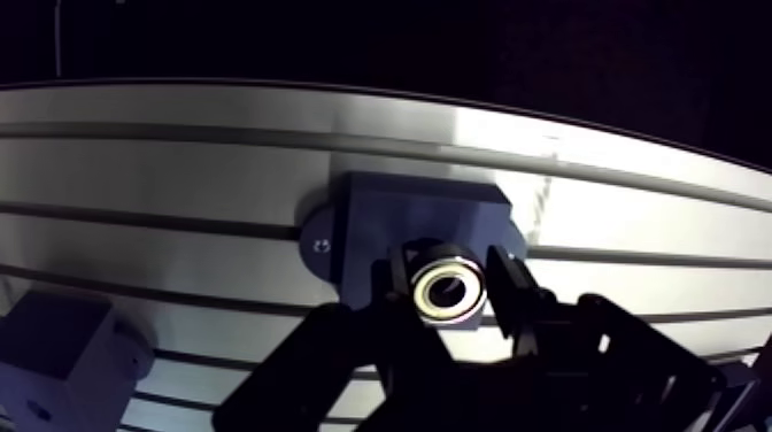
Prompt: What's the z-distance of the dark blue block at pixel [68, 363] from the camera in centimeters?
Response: 19.2

